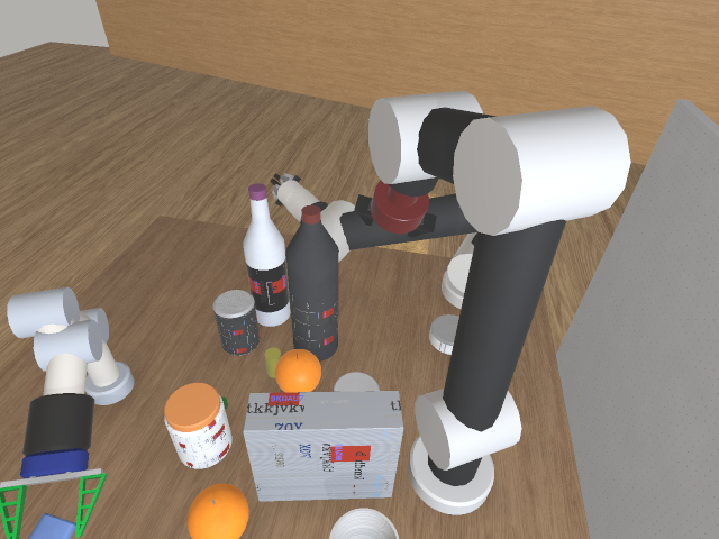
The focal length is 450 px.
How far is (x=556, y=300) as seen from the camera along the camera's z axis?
81.24 inches

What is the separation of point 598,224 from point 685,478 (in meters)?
2.21

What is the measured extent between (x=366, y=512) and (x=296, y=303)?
350mm

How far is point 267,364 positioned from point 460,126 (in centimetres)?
55.1

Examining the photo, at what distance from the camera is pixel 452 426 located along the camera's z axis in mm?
555

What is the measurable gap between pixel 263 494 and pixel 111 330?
48.6 centimetres

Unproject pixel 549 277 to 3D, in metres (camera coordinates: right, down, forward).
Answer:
(0.926, 0.041, 2.189)

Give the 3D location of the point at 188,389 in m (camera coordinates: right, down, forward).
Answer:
(-0.254, 0.177, 0.668)

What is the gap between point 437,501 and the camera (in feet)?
2.09

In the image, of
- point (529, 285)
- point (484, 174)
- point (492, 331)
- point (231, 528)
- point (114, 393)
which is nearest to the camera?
point (484, 174)

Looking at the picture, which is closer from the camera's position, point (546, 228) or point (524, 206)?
point (524, 206)

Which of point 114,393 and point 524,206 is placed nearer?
point 524,206

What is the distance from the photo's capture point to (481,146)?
0.37 m

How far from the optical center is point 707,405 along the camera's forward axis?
626 millimetres

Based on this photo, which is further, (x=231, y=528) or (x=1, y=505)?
(x=231, y=528)

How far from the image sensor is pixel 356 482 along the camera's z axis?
633 millimetres

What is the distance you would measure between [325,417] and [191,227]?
80.9 cm

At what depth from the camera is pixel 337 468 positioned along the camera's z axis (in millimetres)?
607

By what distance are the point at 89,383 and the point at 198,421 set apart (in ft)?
0.89

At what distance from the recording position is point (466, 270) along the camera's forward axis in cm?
93.3

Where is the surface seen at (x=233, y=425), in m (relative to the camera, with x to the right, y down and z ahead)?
(-0.211, 0.260, 0.752)

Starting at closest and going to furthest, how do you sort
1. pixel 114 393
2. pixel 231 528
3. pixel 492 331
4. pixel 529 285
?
pixel 529 285
pixel 492 331
pixel 231 528
pixel 114 393

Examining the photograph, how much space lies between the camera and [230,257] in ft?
3.61
